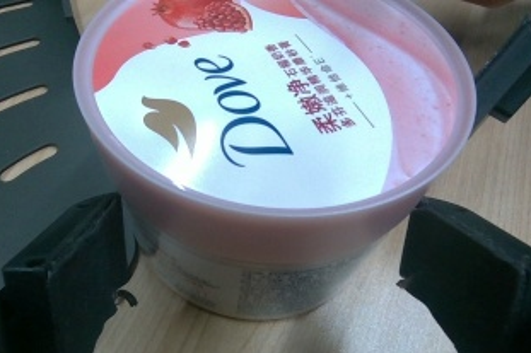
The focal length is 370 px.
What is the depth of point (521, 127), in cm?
18.1
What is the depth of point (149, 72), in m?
0.08
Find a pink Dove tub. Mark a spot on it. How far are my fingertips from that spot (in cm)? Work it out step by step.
Where the fingertips would meet: pixel (262, 229), depth ≈ 11.4 cm
Pink Dove tub: pixel (279, 109), depth ≈ 7.5 cm
Forward = object depth − fingertip depth = 7.5 − 11.4 = -3.9 cm
Right of the fingertips ≈ 0.0 cm
Down from the fingertips ≈ -2.7 cm
Distance = √(forward² + right² + down²) = √((-3.9)² + 0.0² + (-2.7)²) = 4.7 cm
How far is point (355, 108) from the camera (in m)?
0.08
